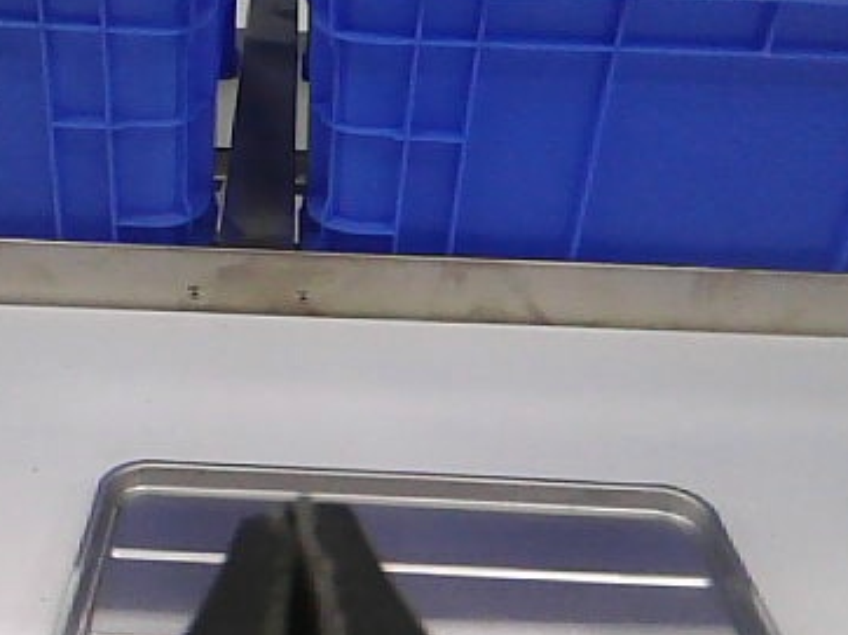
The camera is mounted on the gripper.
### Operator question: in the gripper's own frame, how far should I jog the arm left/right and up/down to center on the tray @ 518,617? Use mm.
It's 78 mm to the right and 174 mm down.

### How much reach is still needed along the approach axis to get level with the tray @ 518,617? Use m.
Around 0.232 m forward.

